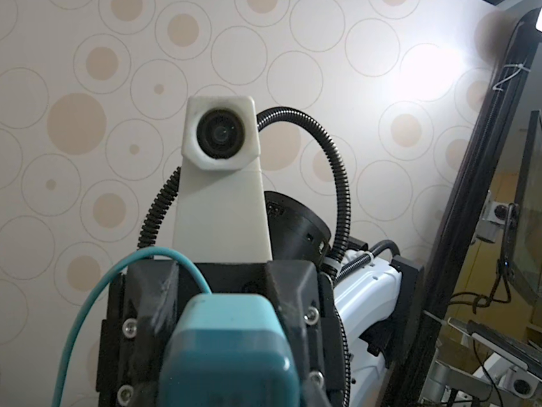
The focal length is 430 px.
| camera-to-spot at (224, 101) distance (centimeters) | 18.9 |
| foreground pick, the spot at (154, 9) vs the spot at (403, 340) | spot at (403, 340) |
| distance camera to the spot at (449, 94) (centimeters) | 83.7 |
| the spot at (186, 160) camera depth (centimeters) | 19.8 |
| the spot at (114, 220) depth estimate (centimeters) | 74.3 |
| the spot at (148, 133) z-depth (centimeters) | 74.8 |
